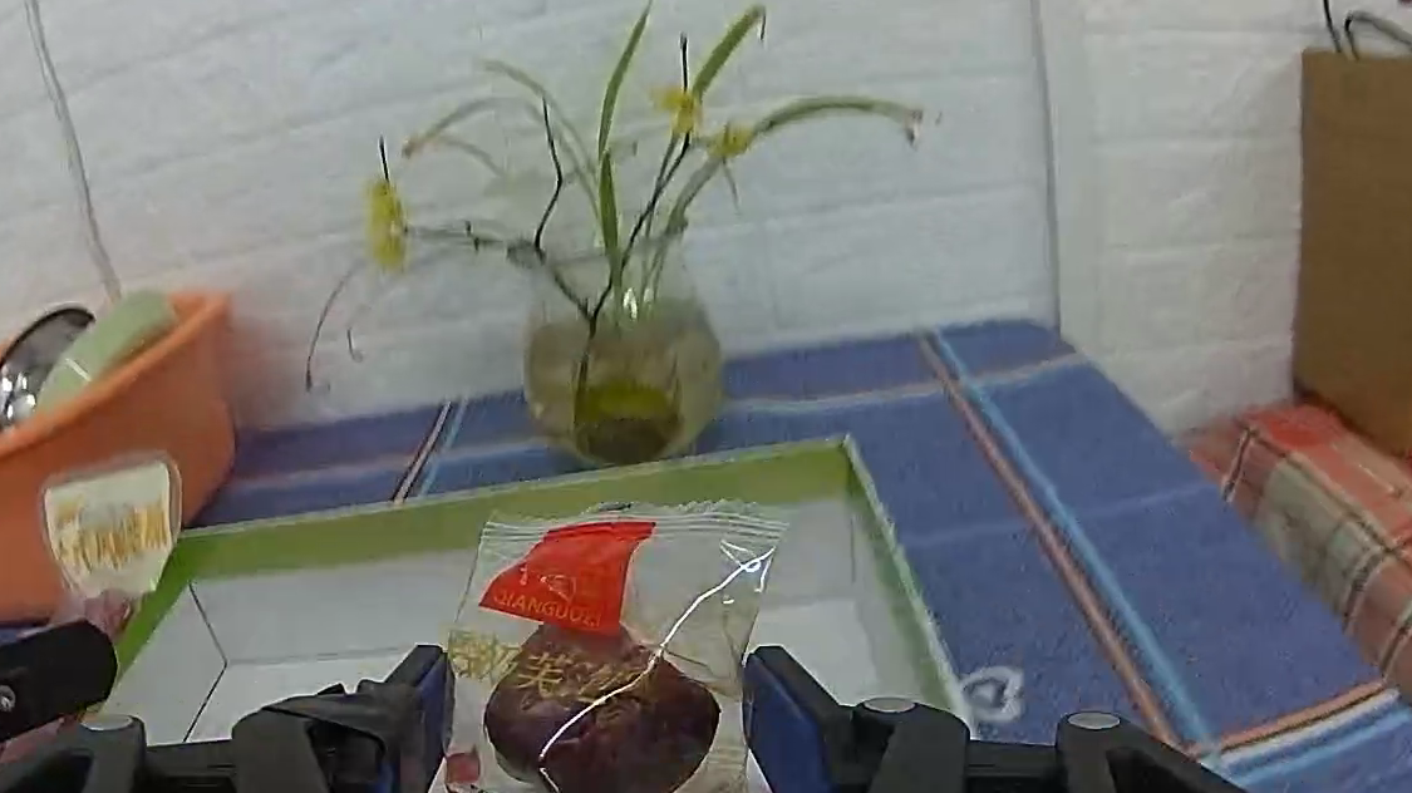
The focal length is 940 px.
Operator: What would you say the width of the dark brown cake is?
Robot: 2.9 cm
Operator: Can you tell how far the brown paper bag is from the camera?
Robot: 43.0 cm
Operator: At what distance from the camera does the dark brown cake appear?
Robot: 12.2 cm
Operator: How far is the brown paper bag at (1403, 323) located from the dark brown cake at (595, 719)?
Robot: 60.5 cm
